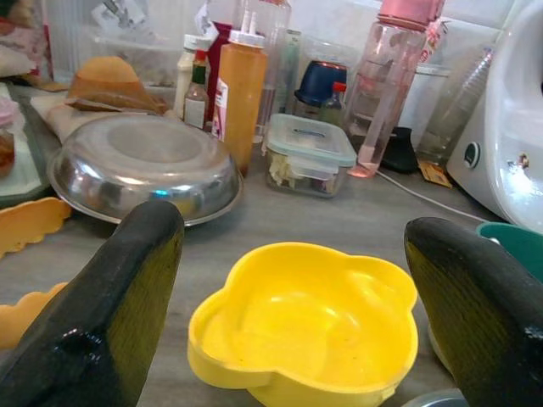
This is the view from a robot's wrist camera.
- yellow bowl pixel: (x=305, y=326)
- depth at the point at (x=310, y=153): 39.0 centimetres.
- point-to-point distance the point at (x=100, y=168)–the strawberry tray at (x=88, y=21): Not visible.
